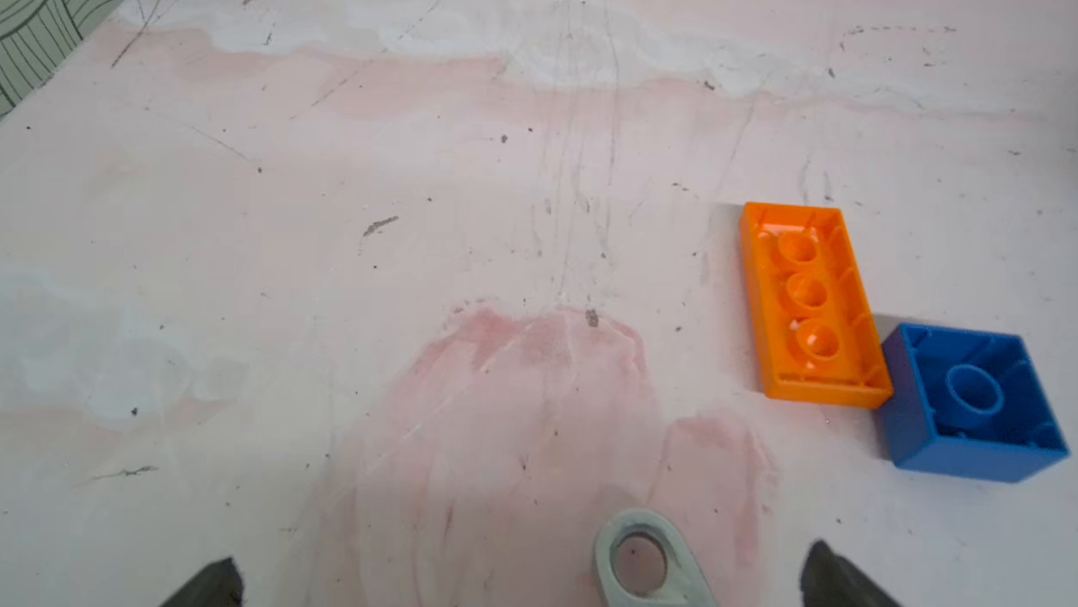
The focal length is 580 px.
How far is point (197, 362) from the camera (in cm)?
17.5
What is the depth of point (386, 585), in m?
0.14
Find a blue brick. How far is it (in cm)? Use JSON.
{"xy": [970, 421], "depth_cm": 14.6}
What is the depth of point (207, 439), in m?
0.16
